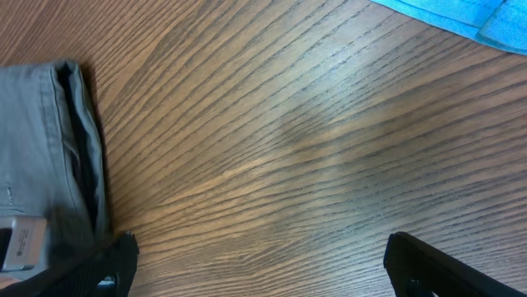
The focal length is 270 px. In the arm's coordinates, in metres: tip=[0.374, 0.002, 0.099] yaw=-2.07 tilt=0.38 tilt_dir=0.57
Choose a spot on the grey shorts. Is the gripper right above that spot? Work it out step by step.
Grey shorts: at (52, 173)
Spot straight below the gripper: (311, 160)
Gap right in the picture ≈ -0.261 m
Gap up in the picture ≈ -0.037 m
Picture right, in the arm's axes = (cos(yaw), sin(yaw)) = (cos(-2.07), sin(-2.07)) = (-0.479, -0.878)
Picture up, in the arm's axes = (-sin(yaw), cos(yaw)) = (0.878, -0.479)
Move = gap right × picture right + gap up × picture up = -0.261 × (-0.479, -0.878) + (-0.037) × (0.878, -0.479) = (0.093, 0.247) m
New position = tip + move = (0.374, 0.002) + (0.093, 0.247) = (0.467, 0.249) m
Distance to move = √(0.093² + 0.247²) = 0.264 m
Lined up (within 0.02 m)? 0.264 ≥ 0.02, so no
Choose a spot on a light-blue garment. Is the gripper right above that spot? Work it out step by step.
Light-blue garment: at (489, 21)
Spot straight below the gripper: (311, 160)
Gap right in the picture ≈ 0.086 m
Gap up in the picture ≈ 0.086 m
Picture right, in the arm's axes = (cos(yaw), sin(yaw)) = (cos(-2.07), sin(-2.07)) = (-0.479, -0.878)
Picture up, in the arm's axes = (-sin(yaw), cos(yaw)) = (0.878, -0.479)
Move = gap right × picture right + gap up × picture up = 0.086 × (-0.479, -0.878) + 0.086 × (0.878, -0.479) = (0.034, -0.117) m
New position = tip + move = (0.374, 0.002) + (0.034, -0.117) = (0.408, -0.115) m
Distance to move = √(0.034² + (-0.117)²) = 0.122 m
Lined up (within 0.02 m)? 0.122 ≥ 0.02, so no
